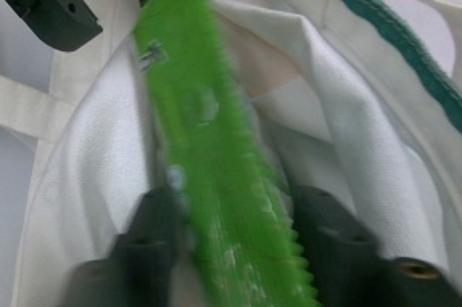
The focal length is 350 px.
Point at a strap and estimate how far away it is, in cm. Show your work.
Pixel: (7, 102)
Edges: (7, 128), (26, 85)
Apparent size = sqrt((26 - 7)**2 + (128 - 85)**2) = 47 px
Physical size ~ 2.4 cm
Distance from the camera = focal length * physical size / apparent size = 350 * 2.4 / 47 = 17.9 cm
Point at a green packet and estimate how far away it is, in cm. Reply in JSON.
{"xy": [256, 277], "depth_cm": 8.3}
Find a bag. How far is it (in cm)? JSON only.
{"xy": [374, 132], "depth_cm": 12.1}
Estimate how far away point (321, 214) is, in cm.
8.4
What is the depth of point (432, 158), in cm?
12.6
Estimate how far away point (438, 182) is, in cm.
12.5
